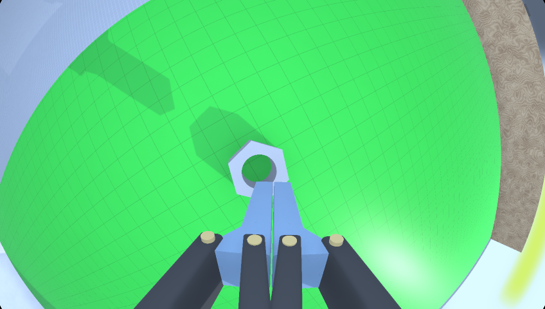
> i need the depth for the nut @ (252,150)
0.130 metres
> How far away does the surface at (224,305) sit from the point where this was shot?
0.164 metres
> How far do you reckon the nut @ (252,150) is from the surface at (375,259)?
0.205 metres
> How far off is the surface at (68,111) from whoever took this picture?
0.111 metres
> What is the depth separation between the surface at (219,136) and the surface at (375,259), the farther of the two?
0.049 metres
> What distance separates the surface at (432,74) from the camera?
0.184 metres
